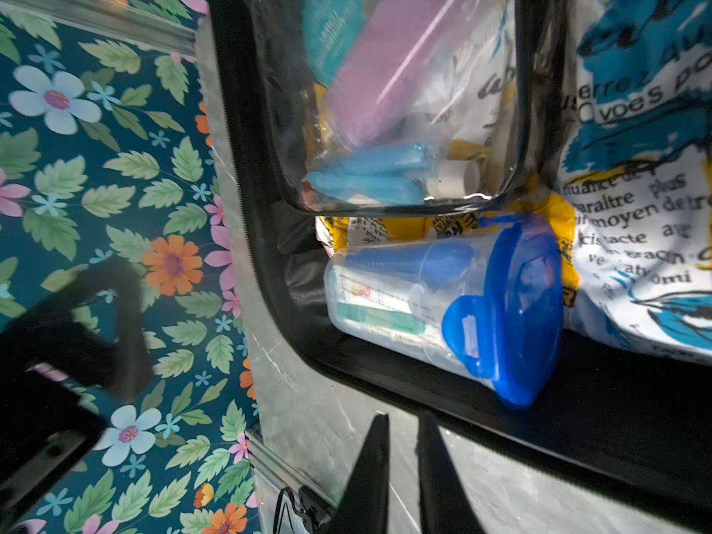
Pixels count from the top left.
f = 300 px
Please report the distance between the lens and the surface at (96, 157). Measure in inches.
21.8 in
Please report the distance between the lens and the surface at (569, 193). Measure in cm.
12.5 cm
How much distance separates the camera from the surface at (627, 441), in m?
0.105 m
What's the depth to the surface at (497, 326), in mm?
120 mm
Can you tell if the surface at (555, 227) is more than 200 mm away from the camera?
no
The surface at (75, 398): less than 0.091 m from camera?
no
